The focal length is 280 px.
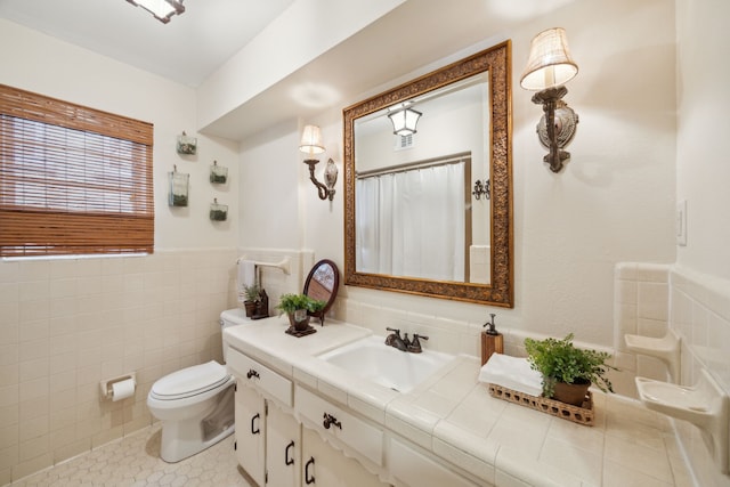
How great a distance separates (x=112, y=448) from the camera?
1824 mm

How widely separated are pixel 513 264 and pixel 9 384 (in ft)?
8.89

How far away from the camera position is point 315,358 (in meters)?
1.20

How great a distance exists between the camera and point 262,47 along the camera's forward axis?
1671 mm

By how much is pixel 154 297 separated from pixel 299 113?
1695 millimetres

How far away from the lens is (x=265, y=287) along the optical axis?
88.7 inches

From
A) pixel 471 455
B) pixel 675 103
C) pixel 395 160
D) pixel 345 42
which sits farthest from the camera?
pixel 395 160

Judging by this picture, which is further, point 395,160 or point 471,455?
point 395,160

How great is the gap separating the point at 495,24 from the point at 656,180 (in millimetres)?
824

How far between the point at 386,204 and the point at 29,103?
2.13 m

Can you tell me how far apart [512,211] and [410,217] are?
0.49m

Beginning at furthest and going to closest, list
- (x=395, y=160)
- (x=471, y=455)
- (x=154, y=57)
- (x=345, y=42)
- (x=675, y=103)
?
1. (x=154, y=57)
2. (x=395, y=160)
3. (x=345, y=42)
4. (x=675, y=103)
5. (x=471, y=455)

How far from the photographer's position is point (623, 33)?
941mm

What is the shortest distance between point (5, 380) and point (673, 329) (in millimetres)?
3027

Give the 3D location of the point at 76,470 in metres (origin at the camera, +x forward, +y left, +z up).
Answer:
(1.66, 1.69, -1.33)

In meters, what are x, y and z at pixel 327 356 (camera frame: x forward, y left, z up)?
(1.29, 0.17, -0.52)

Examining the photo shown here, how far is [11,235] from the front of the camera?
5.17 ft

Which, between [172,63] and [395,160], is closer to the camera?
[395,160]

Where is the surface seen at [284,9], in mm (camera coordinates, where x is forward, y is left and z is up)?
(1521, 432, 1256)

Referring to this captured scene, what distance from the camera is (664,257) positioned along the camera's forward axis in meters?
0.89

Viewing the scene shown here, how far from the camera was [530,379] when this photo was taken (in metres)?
0.88

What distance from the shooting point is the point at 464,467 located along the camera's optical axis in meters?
0.68

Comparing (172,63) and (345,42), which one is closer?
(345,42)
